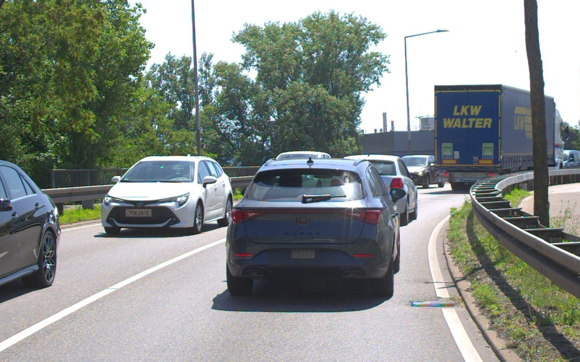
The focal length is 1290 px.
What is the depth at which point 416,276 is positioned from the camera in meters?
15.6

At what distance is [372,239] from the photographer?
12.3 m

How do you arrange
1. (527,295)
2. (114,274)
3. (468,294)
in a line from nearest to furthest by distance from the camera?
1. (527,295)
2. (468,294)
3. (114,274)

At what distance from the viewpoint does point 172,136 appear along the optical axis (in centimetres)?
4820

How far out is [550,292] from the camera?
11687mm

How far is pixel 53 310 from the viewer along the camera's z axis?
12369 mm

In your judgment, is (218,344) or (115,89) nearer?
(218,344)

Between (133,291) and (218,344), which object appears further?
(133,291)

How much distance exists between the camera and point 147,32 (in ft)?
130

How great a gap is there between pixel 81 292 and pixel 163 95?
110ft

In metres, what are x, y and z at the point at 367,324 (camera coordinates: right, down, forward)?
(0.69, 1.26, 11.38)

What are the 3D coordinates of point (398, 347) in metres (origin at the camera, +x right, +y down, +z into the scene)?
(0.84, 1.29, 10.01)

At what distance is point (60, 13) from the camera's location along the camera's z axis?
111 ft

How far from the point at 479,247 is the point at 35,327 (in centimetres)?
779

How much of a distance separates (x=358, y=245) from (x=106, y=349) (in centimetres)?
310

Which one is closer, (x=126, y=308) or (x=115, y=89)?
(x=126, y=308)

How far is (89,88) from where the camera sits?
33712mm

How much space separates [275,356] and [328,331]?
152 centimetres

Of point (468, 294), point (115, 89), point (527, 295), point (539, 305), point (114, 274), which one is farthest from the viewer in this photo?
point (115, 89)

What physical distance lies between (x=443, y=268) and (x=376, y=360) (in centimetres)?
703

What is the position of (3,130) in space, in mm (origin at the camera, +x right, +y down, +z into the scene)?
(-7393, -1305, 33347)

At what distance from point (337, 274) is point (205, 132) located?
121ft

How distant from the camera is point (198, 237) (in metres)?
22.7
